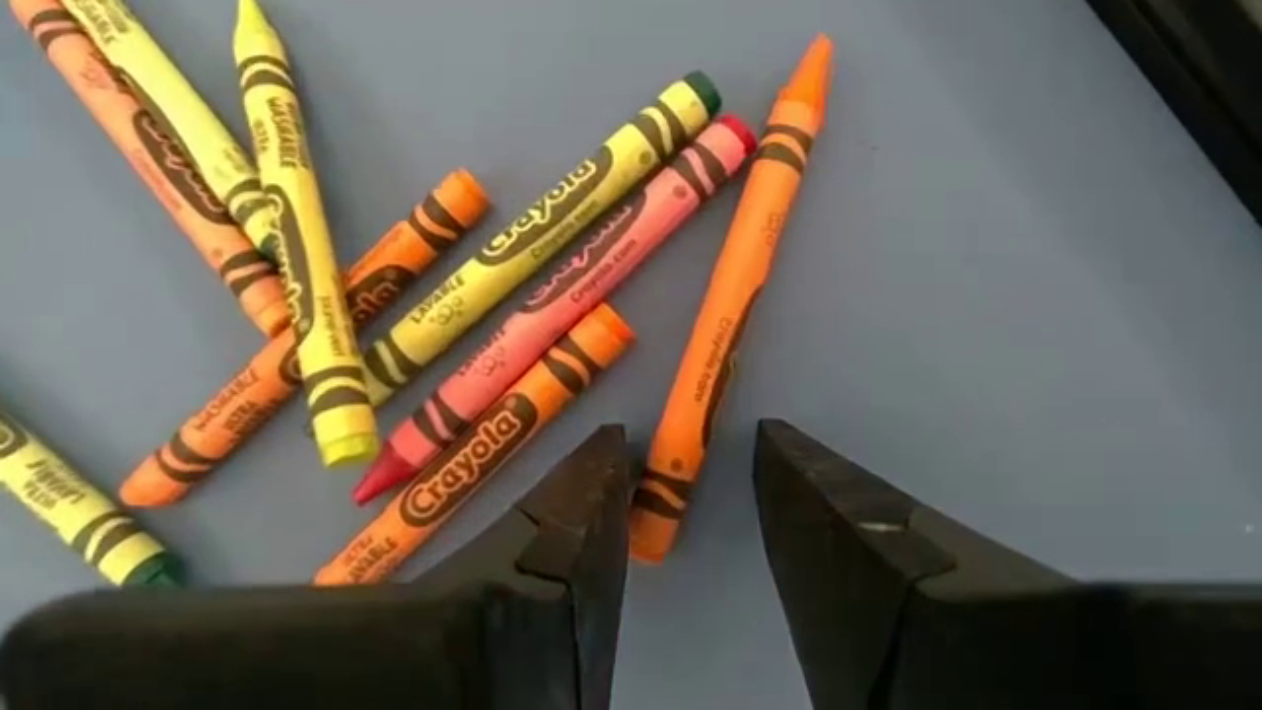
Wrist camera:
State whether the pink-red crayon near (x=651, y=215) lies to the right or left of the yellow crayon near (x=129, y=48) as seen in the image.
right
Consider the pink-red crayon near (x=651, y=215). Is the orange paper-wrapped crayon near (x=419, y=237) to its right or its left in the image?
left
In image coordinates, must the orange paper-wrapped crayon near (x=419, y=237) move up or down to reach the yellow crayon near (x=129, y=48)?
up
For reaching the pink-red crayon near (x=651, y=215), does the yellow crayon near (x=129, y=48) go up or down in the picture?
down
